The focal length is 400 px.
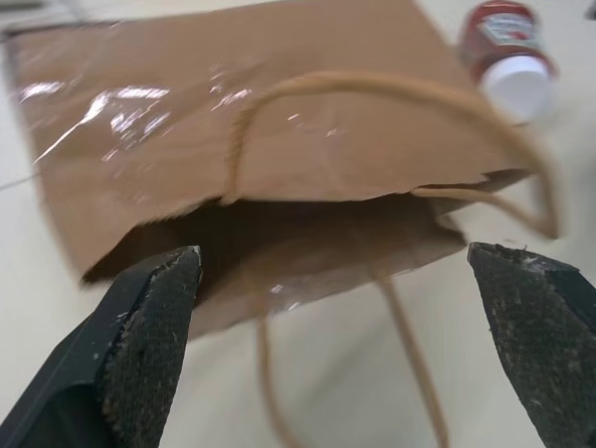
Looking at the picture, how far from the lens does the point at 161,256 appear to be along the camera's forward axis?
0.297ft

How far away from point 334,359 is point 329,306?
0.03 meters

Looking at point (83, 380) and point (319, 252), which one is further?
point (319, 252)

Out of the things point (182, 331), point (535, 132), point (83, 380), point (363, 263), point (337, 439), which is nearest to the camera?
point (83, 380)

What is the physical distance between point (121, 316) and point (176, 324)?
0.02m

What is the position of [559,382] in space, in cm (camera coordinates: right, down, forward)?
(4.6, 2.8, 6.8)

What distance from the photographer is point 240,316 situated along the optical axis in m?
0.21

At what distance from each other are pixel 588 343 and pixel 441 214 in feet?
0.67

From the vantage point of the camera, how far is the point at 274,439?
6.74 inches

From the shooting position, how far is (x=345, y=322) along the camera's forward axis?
0.21 metres

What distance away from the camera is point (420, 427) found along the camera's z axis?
0.17 m

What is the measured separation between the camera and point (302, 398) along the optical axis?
0.18 meters

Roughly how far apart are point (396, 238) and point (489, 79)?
0.19m

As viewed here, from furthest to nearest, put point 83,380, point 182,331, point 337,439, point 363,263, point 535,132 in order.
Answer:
point 535,132, point 363,263, point 337,439, point 182,331, point 83,380

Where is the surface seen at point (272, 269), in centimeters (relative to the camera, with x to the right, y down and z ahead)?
(-1.4, 2.6, 22.9)

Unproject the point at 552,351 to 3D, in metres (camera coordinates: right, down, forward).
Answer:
(0.046, 0.023, 0.070)

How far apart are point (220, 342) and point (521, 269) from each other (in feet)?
0.51

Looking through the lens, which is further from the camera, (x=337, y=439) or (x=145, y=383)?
(x=337, y=439)

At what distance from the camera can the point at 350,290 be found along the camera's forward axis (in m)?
0.22

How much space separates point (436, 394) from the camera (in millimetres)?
184

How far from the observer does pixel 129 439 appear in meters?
0.06

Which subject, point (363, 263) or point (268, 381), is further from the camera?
point (363, 263)
